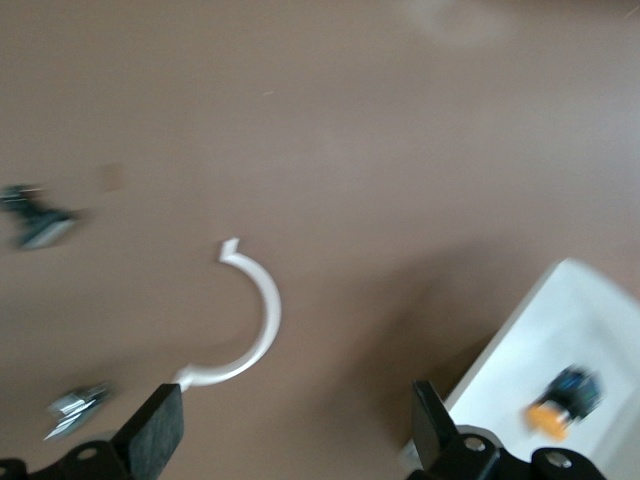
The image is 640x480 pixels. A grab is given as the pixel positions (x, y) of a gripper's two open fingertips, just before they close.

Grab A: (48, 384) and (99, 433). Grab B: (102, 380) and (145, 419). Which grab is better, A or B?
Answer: A

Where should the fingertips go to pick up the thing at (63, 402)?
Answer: [[54, 392], [94, 421]]

